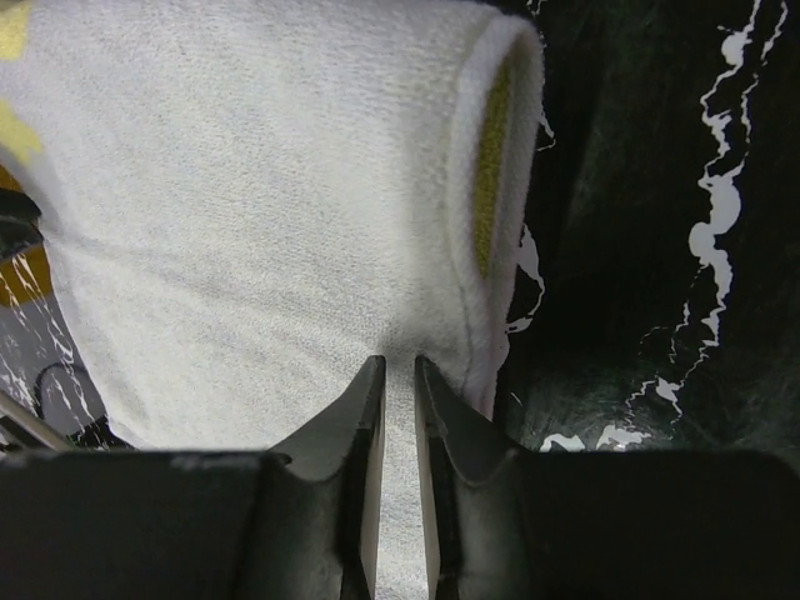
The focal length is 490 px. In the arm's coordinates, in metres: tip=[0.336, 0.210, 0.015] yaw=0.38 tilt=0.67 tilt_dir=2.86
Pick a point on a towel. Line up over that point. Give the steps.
Towel: at (279, 186)
Where the gripper would land: (400, 368)
Gap right in the image ~ -0.040 m
Gap up in the image ~ 0.051 m
Image right, in the arm's axes = (cos(yaw), sin(yaw)) = (cos(0.38), sin(0.38)) = (0.929, 0.371)
Image up, in the arm's axes = (-sin(yaw), cos(yaw)) = (-0.371, 0.929)
Move = gap right * image right + gap up * image up = -0.040 * (0.929, 0.371) + 0.051 * (-0.371, 0.929) = (-0.056, 0.033) m
New position = tip + move = (0.336, 0.210) + (-0.056, 0.033) = (0.280, 0.243) m
Distance to move = sqrt((-0.056)**2 + 0.033**2) = 0.065 m
Lined up before the move (within 0.02 m)? 0.065 >= 0.02, so no
